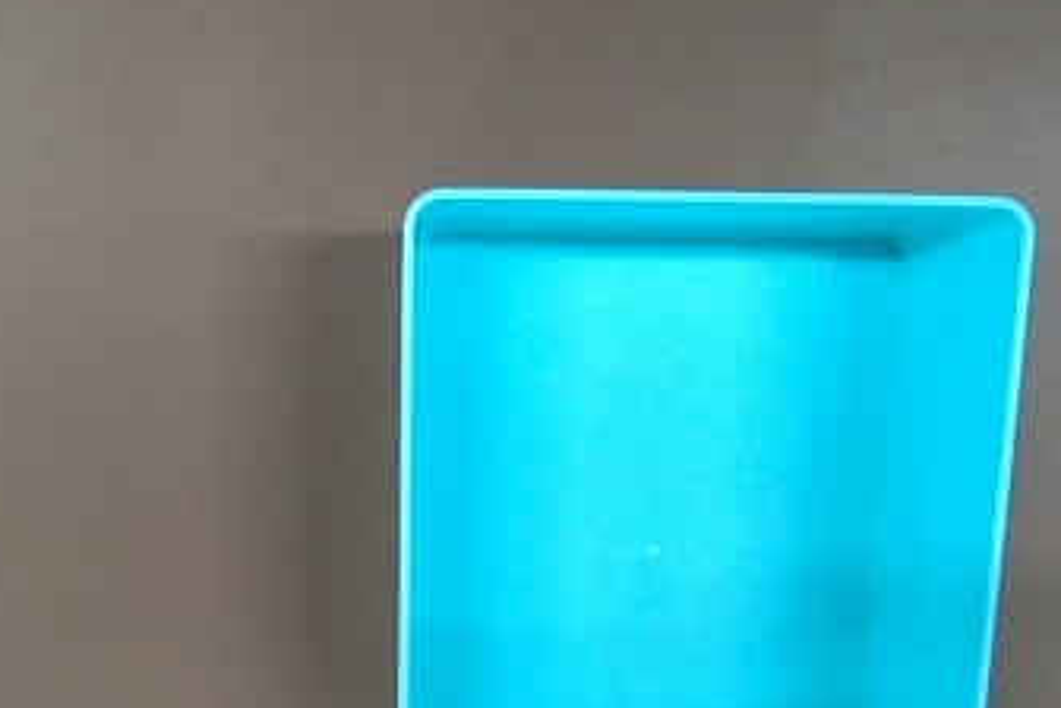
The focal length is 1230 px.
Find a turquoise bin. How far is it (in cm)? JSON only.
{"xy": [708, 421], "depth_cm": 57.4}
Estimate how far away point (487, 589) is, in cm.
58.9
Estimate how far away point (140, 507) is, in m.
0.583
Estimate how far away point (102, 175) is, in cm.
55.5
